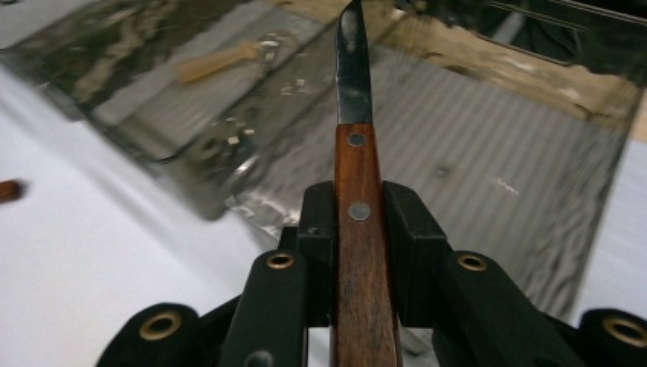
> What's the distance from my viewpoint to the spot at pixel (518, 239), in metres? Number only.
0.220
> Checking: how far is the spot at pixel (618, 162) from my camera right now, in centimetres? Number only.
16.3
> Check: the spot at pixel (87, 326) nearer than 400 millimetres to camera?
yes
